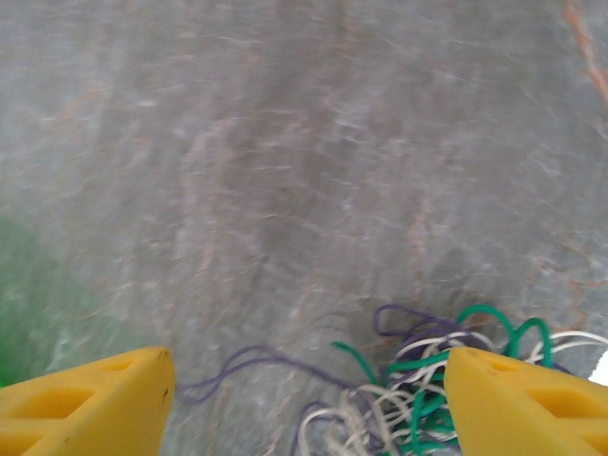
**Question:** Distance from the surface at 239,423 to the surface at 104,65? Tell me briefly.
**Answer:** It comes to 278 mm.

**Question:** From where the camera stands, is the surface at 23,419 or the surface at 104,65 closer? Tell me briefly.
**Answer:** The surface at 23,419 is closer.

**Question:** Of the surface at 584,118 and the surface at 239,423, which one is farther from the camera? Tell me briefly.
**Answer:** The surface at 239,423 is the more distant one.

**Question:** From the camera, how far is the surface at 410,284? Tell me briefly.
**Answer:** About 193 mm from the camera.

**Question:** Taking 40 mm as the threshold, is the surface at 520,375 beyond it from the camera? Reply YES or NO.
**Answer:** YES.

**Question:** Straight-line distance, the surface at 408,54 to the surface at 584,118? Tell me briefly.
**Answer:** They're about 94 mm apart.

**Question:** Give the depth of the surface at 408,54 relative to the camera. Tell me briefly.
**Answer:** The camera is 208 mm from the surface at 408,54.

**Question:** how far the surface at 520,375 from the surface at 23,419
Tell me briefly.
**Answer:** That's roughly 90 mm.

